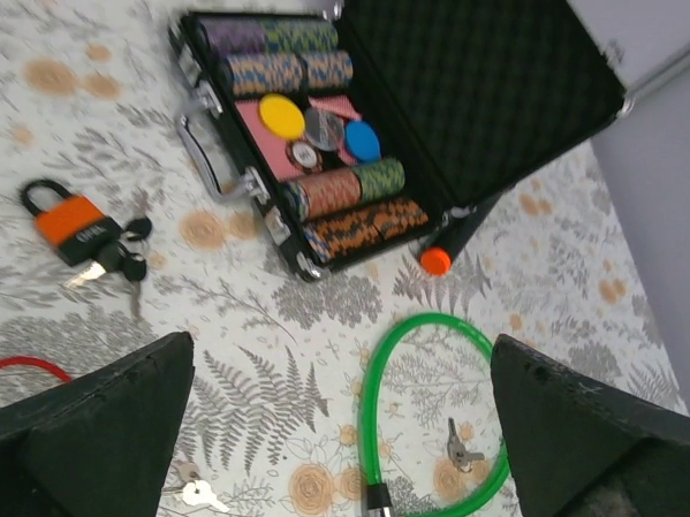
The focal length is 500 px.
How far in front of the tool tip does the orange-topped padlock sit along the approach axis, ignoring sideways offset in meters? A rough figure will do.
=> 0.18 m ahead.
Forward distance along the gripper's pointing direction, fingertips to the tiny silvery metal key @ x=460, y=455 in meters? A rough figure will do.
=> 0.10 m ahead.
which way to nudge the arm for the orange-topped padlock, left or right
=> Left.
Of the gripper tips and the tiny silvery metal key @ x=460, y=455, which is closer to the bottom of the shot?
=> The tiny silvery metal key @ x=460, y=455 is nearer the bottom of the shot than the gripper tips.
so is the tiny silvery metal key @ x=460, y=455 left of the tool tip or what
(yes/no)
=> no
